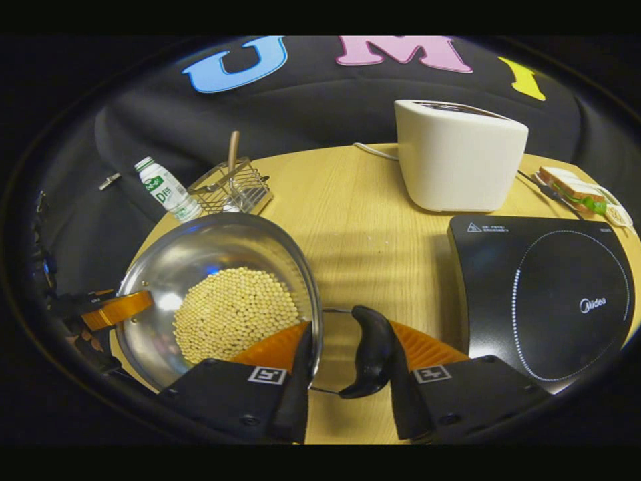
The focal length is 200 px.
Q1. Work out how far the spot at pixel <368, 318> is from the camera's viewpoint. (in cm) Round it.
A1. It's 12 centimeters away.

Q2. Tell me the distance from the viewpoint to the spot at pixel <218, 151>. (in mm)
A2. Around 570 millimeters.

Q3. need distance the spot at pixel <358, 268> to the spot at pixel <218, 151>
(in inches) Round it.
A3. Approximately 27 inches.

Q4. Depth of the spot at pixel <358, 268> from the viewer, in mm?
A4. Approximately 199 millimeters.

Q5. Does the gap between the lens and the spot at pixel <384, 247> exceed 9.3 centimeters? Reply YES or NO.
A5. YES.

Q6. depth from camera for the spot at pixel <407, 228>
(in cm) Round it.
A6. 21 centimeters, roughly.

